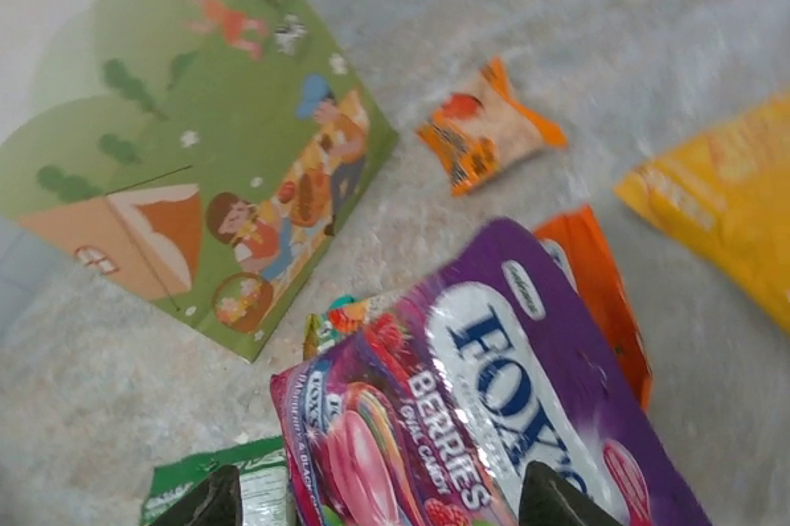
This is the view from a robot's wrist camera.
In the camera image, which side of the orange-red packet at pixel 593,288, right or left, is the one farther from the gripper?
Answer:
right
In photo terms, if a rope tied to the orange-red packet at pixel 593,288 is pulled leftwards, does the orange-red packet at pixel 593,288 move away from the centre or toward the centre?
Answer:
toward the centre
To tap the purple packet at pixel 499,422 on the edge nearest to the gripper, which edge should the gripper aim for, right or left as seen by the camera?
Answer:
left
